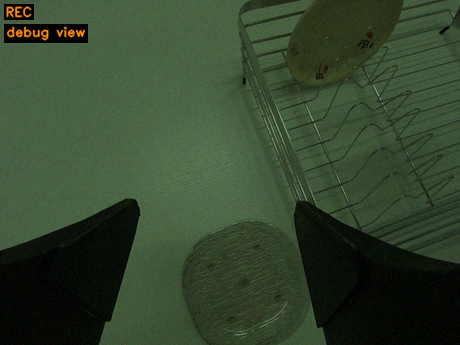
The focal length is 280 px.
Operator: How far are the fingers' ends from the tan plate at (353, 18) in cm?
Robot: ~32.8 cm
